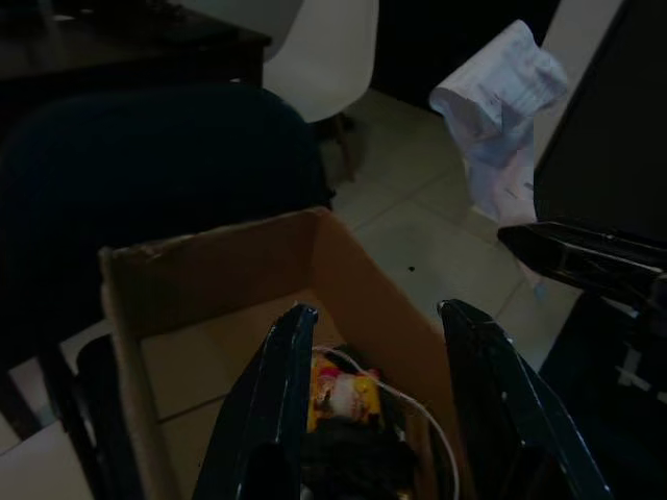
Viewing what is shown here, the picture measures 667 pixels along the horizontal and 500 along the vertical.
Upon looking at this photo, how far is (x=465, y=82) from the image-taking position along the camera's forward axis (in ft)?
0.678

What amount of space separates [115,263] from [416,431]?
41.6 cm

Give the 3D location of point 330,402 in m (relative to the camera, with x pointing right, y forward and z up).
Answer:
(-0.008, 0.538, -0.196)

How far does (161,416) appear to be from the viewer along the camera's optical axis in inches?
20.72

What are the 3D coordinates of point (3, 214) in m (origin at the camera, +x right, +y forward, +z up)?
(-0.341, 0.429, 0.036)

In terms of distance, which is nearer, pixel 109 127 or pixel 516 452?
pixel 516 452

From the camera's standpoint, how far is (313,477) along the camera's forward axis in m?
0.476

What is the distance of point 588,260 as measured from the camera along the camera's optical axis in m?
0.211

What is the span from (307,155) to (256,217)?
0.119 metres

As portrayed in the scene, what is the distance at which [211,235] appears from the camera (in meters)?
0.553

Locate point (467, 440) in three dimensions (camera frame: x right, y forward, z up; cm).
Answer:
(2.7, 8.7, -4.0)

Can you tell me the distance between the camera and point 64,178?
0.457 m

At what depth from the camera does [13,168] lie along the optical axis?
428 mm

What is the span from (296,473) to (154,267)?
50.9 centimetres

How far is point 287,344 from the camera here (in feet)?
0.289

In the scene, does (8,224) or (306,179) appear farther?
(306,179)

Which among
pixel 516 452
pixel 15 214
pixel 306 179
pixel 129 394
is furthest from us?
pixel 306 179

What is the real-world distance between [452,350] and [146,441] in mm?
328

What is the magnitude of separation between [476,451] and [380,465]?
1.450ft

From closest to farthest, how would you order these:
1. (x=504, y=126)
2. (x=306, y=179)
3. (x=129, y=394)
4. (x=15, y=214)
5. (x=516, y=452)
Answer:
(x=516, y=452) < (x=504, y=126) < (x=129, y=394) < (x=15, y=214) < (x=306, y=179)

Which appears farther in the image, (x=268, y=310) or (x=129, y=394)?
(x=268, y=310)

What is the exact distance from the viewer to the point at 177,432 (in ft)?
1.694

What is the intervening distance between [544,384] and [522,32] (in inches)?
8.11
